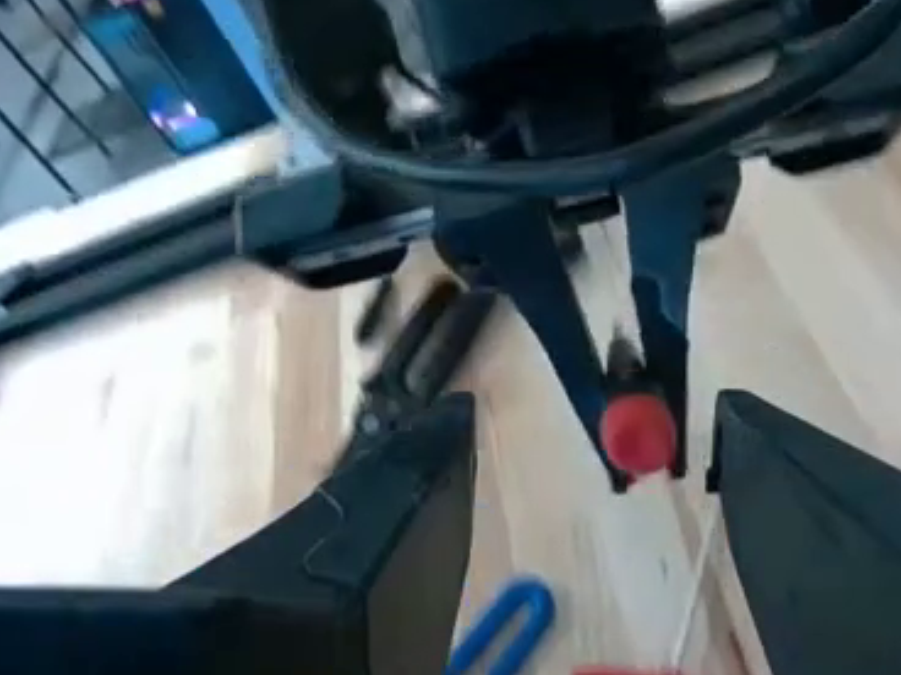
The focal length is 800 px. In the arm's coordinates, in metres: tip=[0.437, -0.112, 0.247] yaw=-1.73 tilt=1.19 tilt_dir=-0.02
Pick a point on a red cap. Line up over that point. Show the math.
Red cap: at (637, 434)
Spot straight below the gripper: below the image
Offset right in the image ≈ -0.001 m
Offset up in the image ≈ 0.021 m
Image right, in the arm's axes = (cos(yaw), sin(yaw)) = (cos(-1.73), sin(-1.73)) = (-0.159, -0.987)
Image up, in the arm's axes = (-sin(yaw), cos(yaw)) = (0.987, -0.159)
Move = offset right × image right + offset up × image up = -0.001 × (-0.159, -0.987) + 0.021 × (0.987, -0.159) = (0.021, -0.002) m
Target = tip + move = (0.437, -0.112) + (0.021, -0.002) = (0.458, -0.114) m
Distance to move = √(0.021² + (-0.002)²) = 0.021 m
Lined up before moving (within 0.02 m)? 0.021 ≥ 0.02, so no
